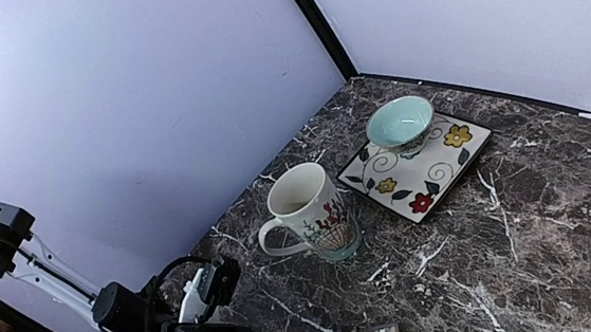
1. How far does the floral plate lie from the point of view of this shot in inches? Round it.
22 inches
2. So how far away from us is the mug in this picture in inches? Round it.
18 inches
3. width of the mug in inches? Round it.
5 inches
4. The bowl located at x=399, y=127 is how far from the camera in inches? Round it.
24 inches
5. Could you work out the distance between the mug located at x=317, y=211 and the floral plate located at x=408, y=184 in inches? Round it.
7 inches
